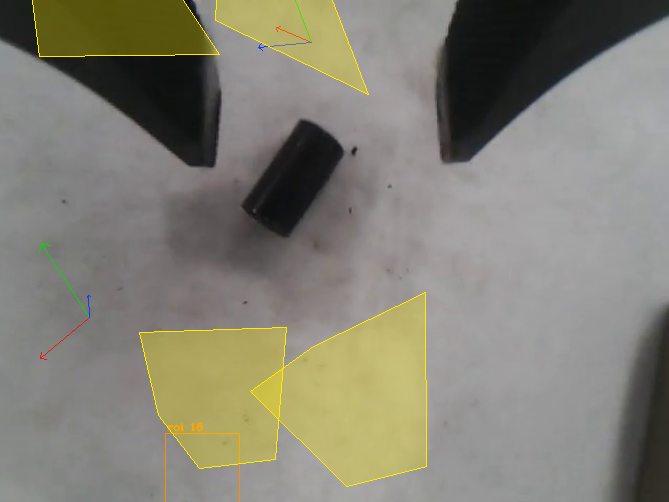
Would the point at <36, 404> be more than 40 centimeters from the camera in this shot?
No.

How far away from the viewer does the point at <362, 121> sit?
17.1 centimeters.

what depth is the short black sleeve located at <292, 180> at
15.2 centimeters.

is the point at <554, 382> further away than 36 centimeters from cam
No.

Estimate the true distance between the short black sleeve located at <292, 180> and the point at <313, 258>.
2.7 centimeters.

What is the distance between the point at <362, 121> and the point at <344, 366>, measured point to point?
8.0 centimeters.

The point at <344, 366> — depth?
16.5 centimeters.

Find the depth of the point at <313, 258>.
16.6 centimeters.

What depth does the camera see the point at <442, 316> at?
17.1 centimeters.

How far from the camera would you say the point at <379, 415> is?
16.6 centimeters.

